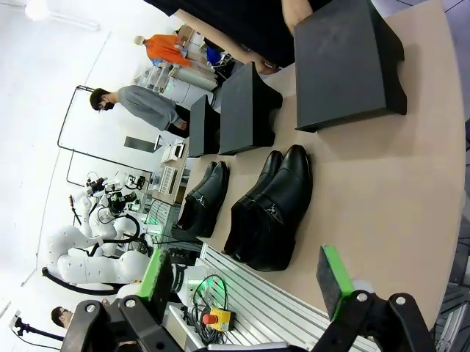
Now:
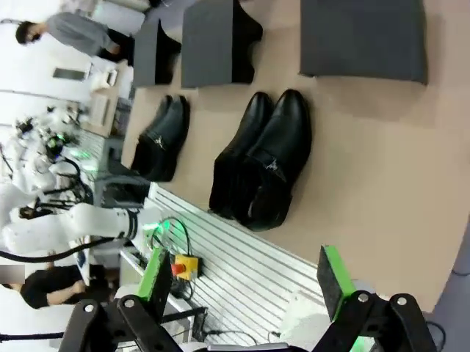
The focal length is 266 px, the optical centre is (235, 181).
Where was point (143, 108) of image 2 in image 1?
[196, 174]
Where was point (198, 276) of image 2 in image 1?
[230, 329]
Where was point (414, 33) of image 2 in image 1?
[378, 66]
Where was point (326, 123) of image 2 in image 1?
[325, 171]
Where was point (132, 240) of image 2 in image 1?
[177, 292]
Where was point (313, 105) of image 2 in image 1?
[314, 158]
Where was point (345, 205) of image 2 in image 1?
[339, 245]
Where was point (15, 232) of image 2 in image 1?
[69, 263]
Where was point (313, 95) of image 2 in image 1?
[315, 149]
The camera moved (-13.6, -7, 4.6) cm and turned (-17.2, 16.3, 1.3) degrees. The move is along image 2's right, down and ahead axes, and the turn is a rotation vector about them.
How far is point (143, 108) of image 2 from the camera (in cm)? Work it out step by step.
Match in image 1: (196, 174)
Lens distortion: too large to triangulate
Depth ≈ 101.3 cm
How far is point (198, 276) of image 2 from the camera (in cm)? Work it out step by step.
Match in image 1: (230, 329)
Lens distortion: too large to triangulate
Depth ≈ 88.6 cm
